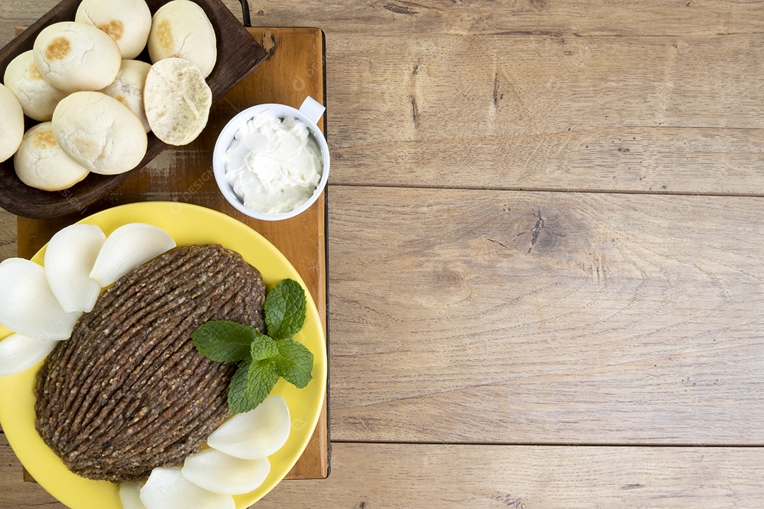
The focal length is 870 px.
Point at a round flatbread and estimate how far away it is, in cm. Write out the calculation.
Location: (99, 133)
Opposite edges: (56, 107), (142, 159)
Apparent size = √((142 - 56)² + (159 - 107)²) = 100 px
True size ≈ 6.9 cm
Distance from the camera = focal length · true size / apparent size = 870 · 6.9 / 100 = 60.0 cm
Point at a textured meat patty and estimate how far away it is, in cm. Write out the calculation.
Location: (145, 366)
Opposite edges: (69, 467), (232, 252)
Apparent size = √((232 - 69)² + (467 - 252)²) = 270 px
True size ≈ 19.8 cm
Distance from the camera = focal length · true size / apparent size = 870 · 19.8 / 270 = 63.8 cm
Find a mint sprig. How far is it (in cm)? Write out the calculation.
Location: (261, 348)
Opposite edges: (228, 401), (304, 291)
Apparent size = √((304 - 228)² + (401 - 291)²) = 134 px
True size ≈ 9.9 cm
Distance from the camera = focal length · true size / apparent size = 870 · 9.9 / 134 = 64.3 cm
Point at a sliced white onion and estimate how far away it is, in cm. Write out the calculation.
Location: (225, 471)
Opposite edges: (182, 468), (267, 476)
Apparent size = √((267 - 182)² + (476 - 468)²) = 85 px
True size ≈ 6.3 cm
Distance from the camera = focal length · true size / apparent size = 870 · 6.3 / 85 = 64.5 cm
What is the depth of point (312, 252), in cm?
70.4
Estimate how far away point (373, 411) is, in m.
0.787
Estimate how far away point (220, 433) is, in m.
0.653
